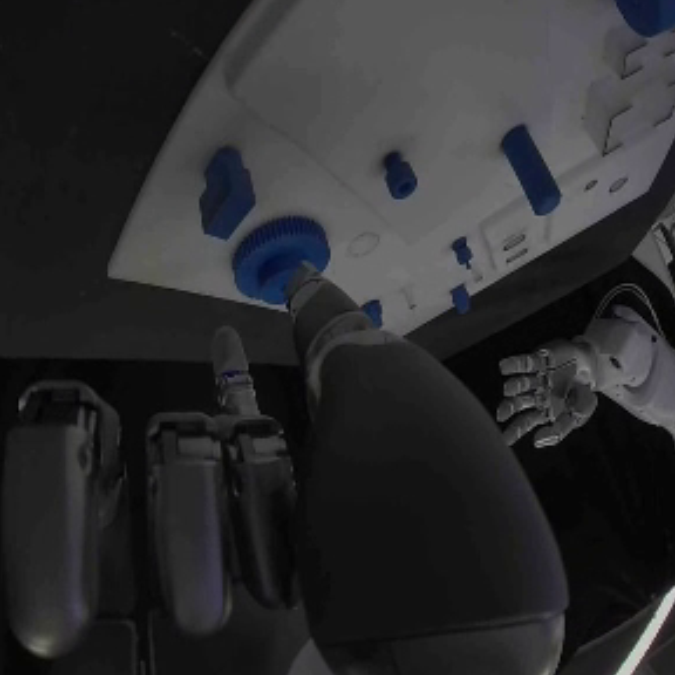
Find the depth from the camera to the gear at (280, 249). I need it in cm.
16.6

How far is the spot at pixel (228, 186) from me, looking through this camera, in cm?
10.6

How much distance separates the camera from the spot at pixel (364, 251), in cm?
22.8

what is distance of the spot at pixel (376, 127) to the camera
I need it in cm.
11.7

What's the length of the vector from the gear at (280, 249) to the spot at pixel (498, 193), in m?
0.162

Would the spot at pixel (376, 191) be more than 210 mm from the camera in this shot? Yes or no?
No

